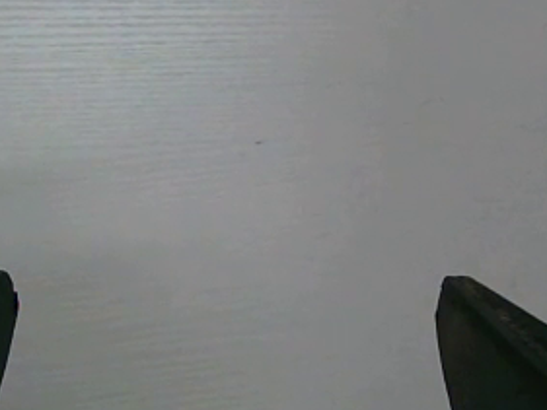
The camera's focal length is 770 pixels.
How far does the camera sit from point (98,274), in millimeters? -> 367 millimeters.
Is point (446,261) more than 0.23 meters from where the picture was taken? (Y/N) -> Y.
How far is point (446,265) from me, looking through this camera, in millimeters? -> 430 millimeters.
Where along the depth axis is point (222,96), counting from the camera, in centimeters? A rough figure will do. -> 39 centimeters.
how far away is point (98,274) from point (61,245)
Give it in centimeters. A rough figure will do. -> 2 centimeters.
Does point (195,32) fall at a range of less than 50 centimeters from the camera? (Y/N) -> Y.
